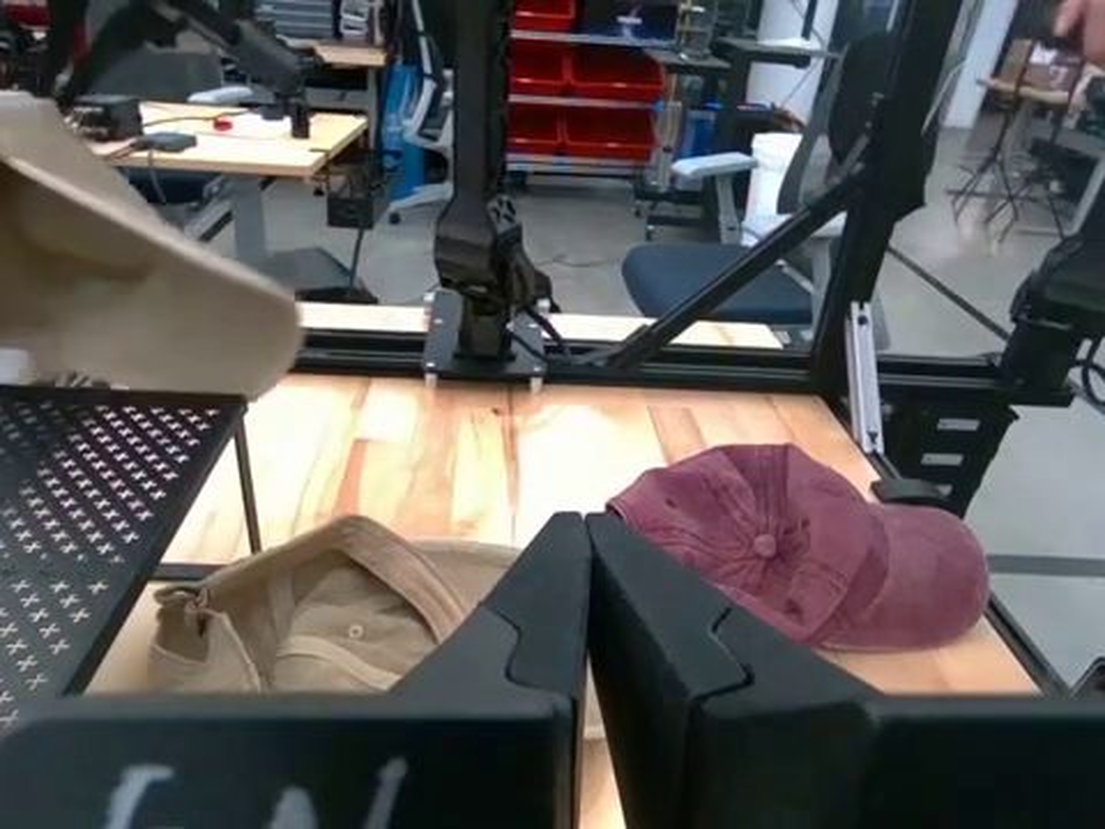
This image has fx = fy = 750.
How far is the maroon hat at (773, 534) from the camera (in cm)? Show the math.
True span ≈ 24.3 cm
Edge pixels: (640, 477), (974, 620)
Span in pixels = sqrt((974 - 640)^2 + (620 - 477)^2) = 363 px
Distance from the camera = focal length * true span / span in pixels = 750 * 24.3 / 363 = 50.2 cm
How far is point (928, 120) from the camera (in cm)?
67.2
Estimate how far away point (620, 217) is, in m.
4.617
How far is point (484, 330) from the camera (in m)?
0.760
